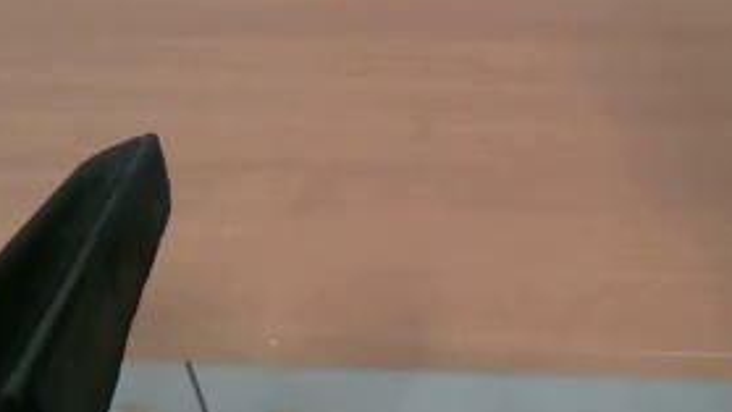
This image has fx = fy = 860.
Which one is less deep in the scene, pixel (318, 66) or pixel (589, 271)?
Answer: pixel (589, 271)
Quick one: depth of pixel (649, 397)?
Answer: approx. 0.396 m
Quick one: depth of pixel (596, 87)?
Answer: approx. 0.498 m
From the camera, how far is pixel (184, 77)?
Answer: approx. 0.531 m
What distance is there between pixel (649, 397) and pixel (596, 87)?
Answer: approx. 0.190 m
